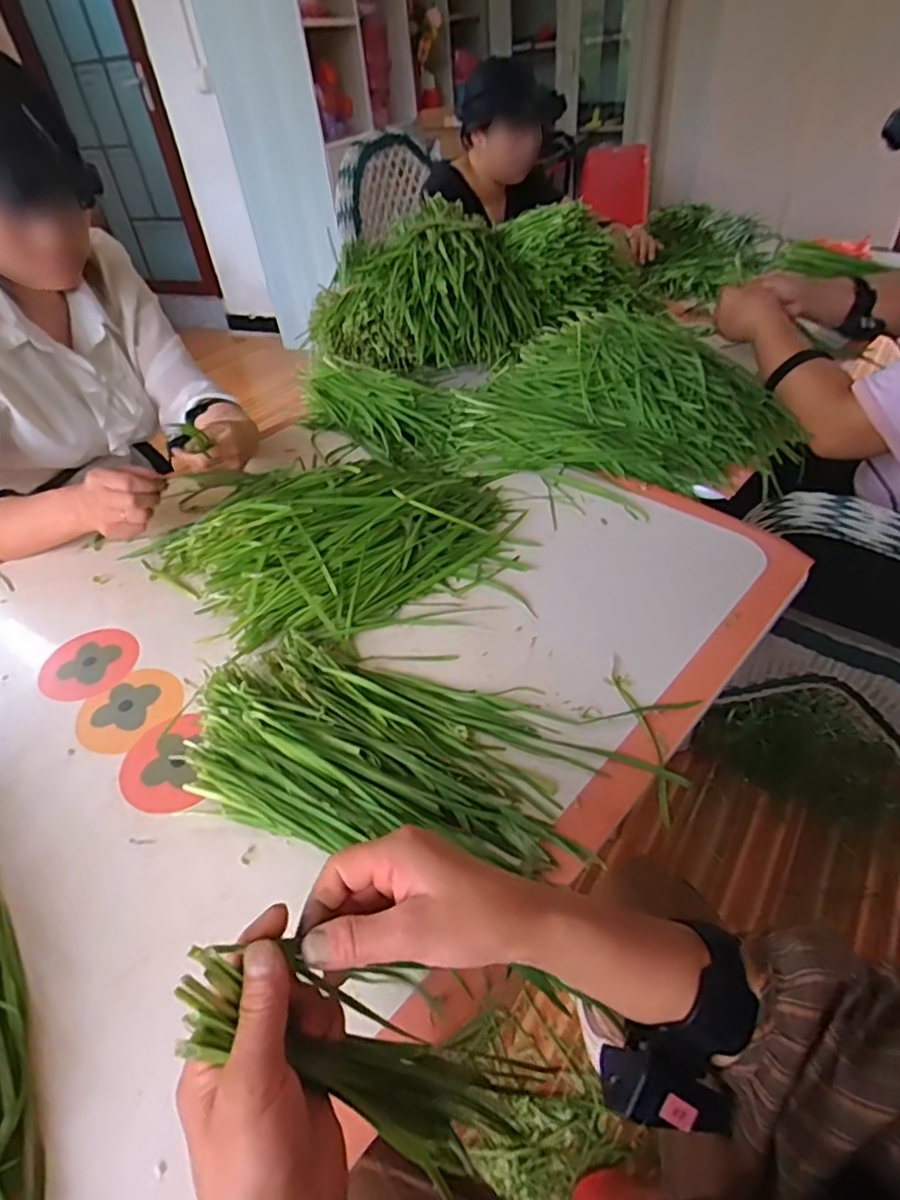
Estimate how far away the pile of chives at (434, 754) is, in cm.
49.9
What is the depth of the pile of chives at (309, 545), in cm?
71.5
